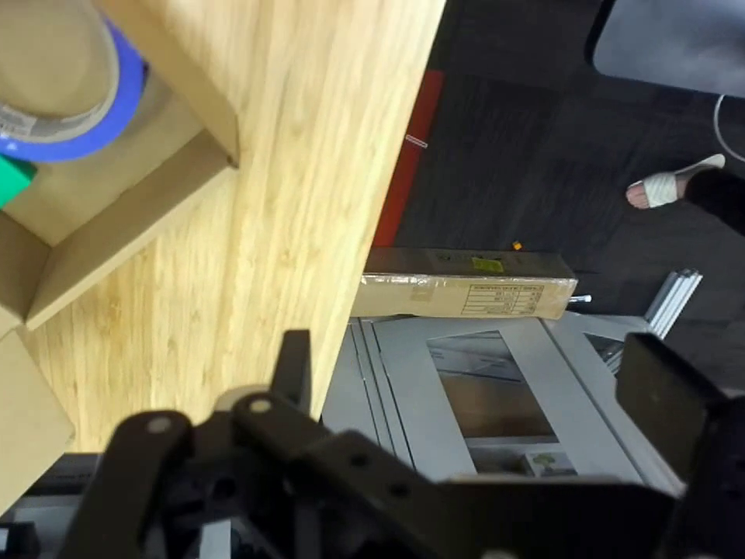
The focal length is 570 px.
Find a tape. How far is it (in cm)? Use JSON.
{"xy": [33, 138], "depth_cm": 28.5}
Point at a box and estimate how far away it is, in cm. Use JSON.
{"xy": [423, 282], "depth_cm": 140.7}
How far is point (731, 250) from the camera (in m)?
1.677
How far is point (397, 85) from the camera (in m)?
0.333
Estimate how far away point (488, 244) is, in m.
1.508
